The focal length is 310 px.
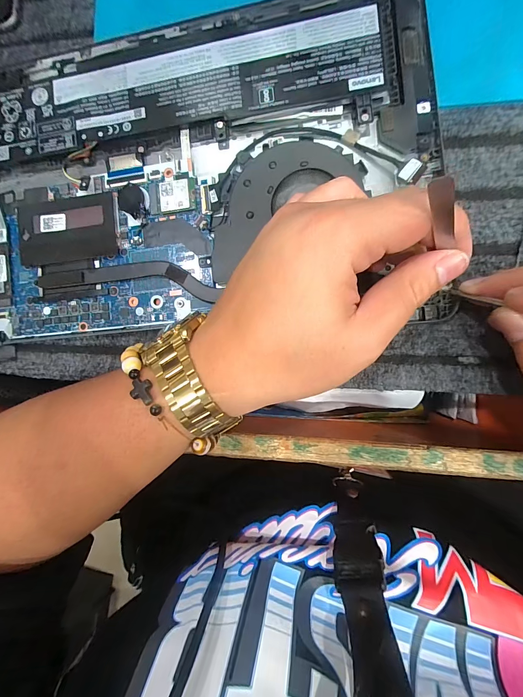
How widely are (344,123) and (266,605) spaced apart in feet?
1.035

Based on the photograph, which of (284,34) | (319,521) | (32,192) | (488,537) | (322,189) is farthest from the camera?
(488,537)

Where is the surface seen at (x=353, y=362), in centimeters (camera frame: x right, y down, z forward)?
(4.2, 0.6, 14.7)

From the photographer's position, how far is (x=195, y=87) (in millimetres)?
209

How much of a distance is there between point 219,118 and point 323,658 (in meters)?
0.343

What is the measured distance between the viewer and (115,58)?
0.215 m

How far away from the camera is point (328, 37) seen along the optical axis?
0.201 metres

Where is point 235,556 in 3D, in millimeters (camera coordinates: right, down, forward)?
(-20, 151, 230)

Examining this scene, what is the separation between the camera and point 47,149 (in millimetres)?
218

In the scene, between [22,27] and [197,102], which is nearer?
[197,102]

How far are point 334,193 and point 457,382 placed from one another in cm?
14.1

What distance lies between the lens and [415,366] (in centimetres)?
21.2

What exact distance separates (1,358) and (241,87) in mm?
267

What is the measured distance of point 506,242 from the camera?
20.6 cm

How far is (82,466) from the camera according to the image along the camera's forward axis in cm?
15.6

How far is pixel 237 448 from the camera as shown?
0.224 m

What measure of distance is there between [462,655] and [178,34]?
0.465 metres

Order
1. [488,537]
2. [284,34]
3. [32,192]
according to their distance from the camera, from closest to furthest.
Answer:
1. [284,34]
2. [32,192]
3. [488,537]

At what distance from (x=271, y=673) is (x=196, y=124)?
1.096ft

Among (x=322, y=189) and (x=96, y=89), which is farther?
(x=96, y=89)

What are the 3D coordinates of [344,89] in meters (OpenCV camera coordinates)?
(0.052, -0.168, 0.201)

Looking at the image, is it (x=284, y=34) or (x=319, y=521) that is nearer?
(x=284, y=34)

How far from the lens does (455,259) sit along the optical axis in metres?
0.151
